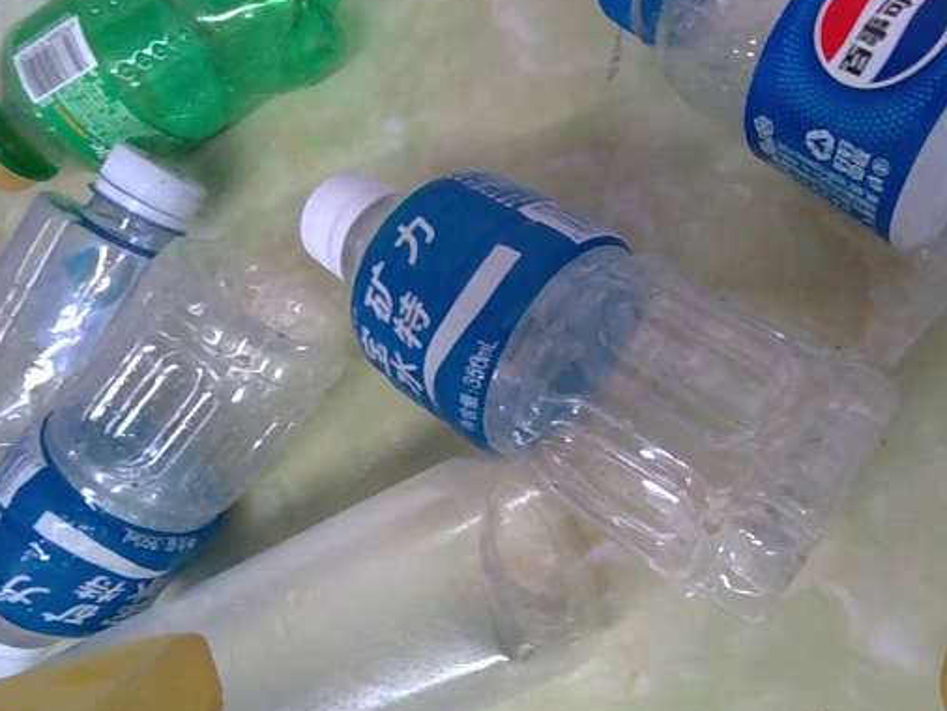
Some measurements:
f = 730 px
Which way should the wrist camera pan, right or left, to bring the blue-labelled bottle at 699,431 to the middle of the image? right
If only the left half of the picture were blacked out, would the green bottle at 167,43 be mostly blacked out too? yes
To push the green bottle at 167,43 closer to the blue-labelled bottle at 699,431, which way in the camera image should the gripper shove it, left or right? right
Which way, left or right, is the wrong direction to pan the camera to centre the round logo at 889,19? left
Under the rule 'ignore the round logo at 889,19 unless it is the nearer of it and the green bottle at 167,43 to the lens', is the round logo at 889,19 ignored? no
